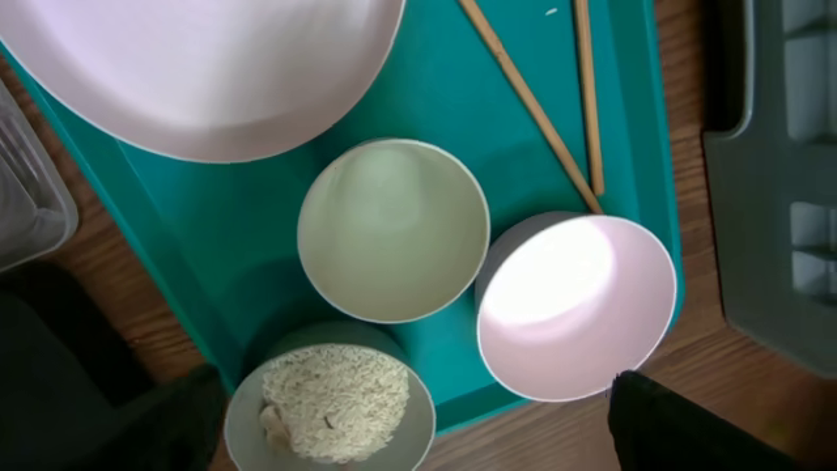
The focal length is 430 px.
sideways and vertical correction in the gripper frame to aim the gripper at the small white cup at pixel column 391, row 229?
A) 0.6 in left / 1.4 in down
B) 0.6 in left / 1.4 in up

A

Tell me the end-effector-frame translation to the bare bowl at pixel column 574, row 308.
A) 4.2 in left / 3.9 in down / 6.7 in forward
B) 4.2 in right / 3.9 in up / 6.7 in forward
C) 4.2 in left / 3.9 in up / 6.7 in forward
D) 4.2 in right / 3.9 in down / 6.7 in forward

D

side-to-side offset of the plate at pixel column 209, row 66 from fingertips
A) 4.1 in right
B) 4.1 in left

B

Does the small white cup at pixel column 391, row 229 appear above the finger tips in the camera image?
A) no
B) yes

B

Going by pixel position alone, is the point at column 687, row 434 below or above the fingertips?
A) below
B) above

A

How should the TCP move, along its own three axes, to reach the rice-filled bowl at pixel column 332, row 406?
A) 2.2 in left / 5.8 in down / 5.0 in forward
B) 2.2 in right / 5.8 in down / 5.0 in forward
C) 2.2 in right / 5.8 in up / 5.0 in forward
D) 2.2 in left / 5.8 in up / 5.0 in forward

A

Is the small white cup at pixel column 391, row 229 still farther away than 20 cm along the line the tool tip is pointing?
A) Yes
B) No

B

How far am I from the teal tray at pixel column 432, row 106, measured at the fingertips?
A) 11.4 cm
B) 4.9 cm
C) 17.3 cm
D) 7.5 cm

C

